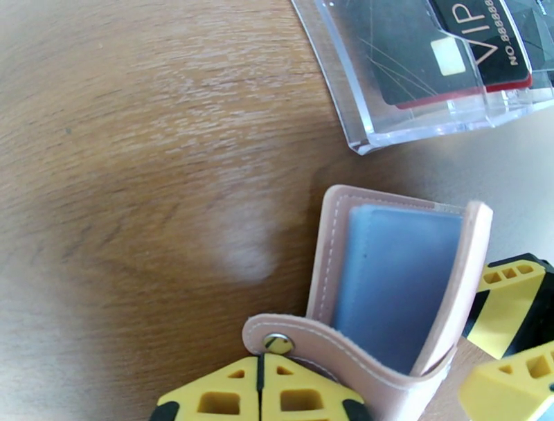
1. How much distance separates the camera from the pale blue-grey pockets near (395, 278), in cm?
7.5 centimeters.
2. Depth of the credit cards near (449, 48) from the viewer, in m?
0.055 meters.
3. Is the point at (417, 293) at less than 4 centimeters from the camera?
No.
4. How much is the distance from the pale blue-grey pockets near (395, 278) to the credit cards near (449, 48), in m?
0.067 meters.
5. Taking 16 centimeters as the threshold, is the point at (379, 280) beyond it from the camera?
No.
